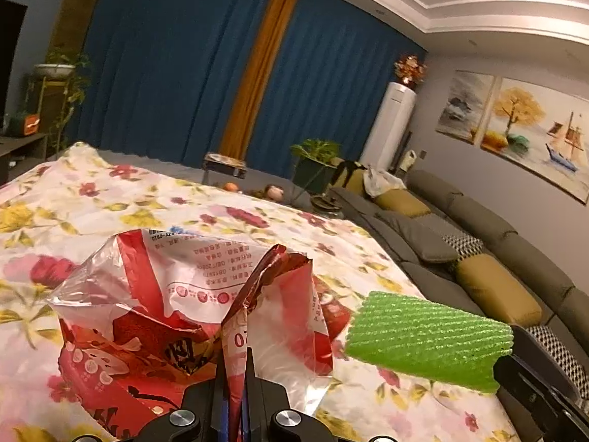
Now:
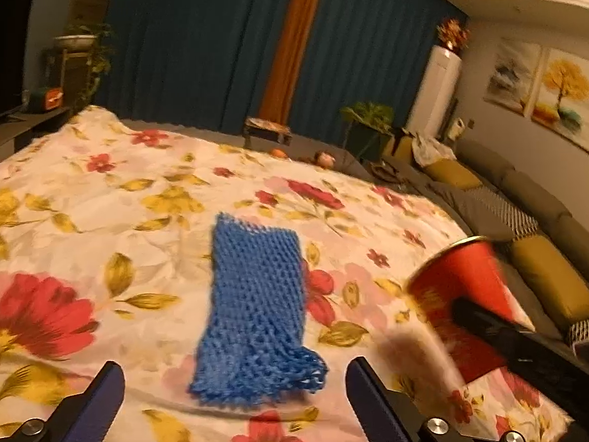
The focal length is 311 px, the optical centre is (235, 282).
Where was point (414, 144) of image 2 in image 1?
[365, 176]
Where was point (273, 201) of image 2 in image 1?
[213, 221]
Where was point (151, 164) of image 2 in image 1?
[126, 193]
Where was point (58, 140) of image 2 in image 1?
[55, 169]
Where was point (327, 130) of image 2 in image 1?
[283, 165]
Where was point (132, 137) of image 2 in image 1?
[110, 171]
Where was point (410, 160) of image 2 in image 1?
[360, 191]
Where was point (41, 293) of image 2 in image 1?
[59, 266]
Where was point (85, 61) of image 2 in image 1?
[62, 90]
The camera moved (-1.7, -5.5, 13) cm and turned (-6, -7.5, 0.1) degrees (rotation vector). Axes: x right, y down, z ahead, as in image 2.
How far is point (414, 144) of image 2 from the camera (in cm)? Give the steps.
In image 1: (365, 176)
Lens distortion: too large to triangulate
Depth by eye ≈ 213.5 cm
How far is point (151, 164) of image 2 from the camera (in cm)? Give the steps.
In image 1: (126, 193)
Lens distortion: too large to triangulate
Depth by eye ≈ 36.0 cm
